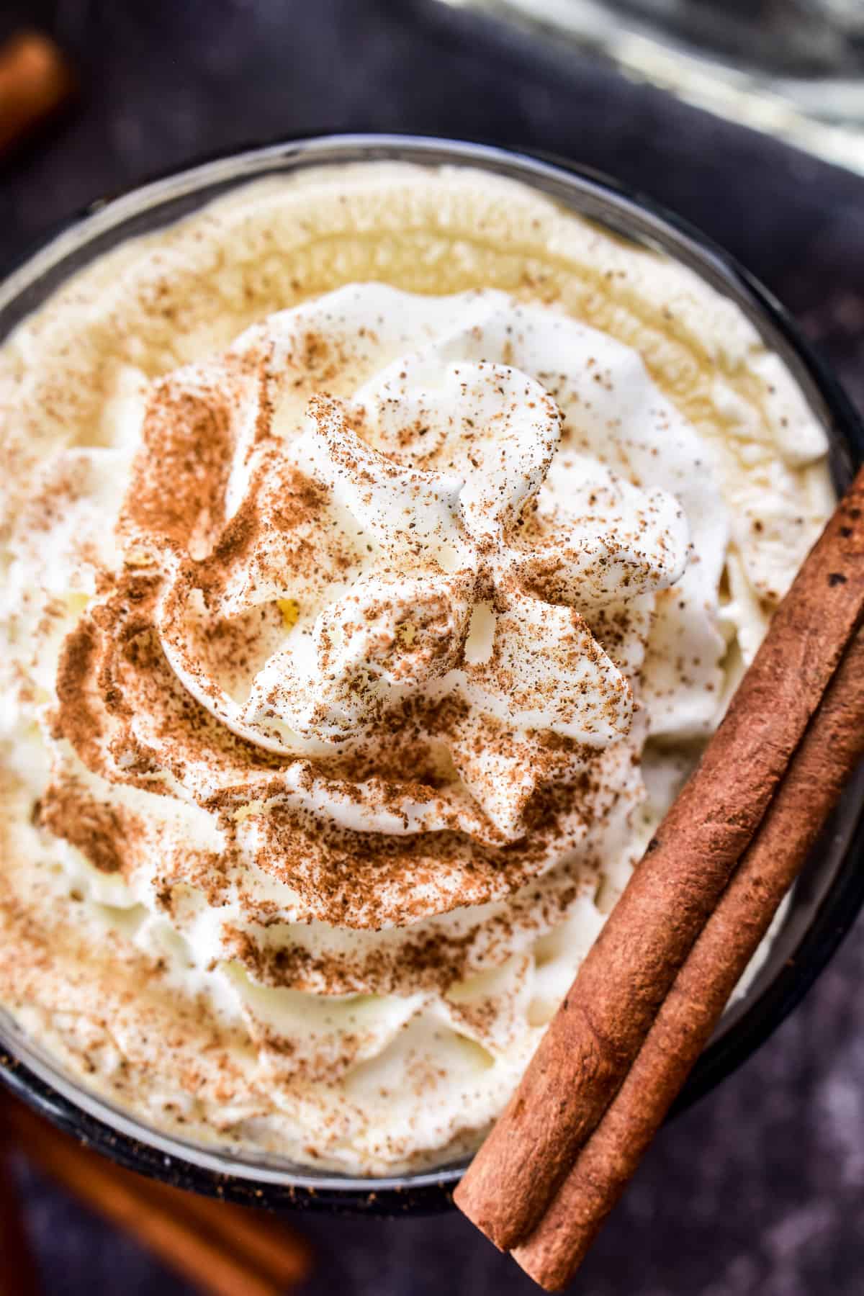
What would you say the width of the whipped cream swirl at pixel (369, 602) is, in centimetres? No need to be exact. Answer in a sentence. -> Edge to edge, the whipped cream swirl at pixel (369, 602) spans 5 cm.
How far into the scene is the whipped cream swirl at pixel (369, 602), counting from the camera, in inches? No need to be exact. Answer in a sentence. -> The depth of the whipped cream swirl at pixel (369, 602) is 6 in.
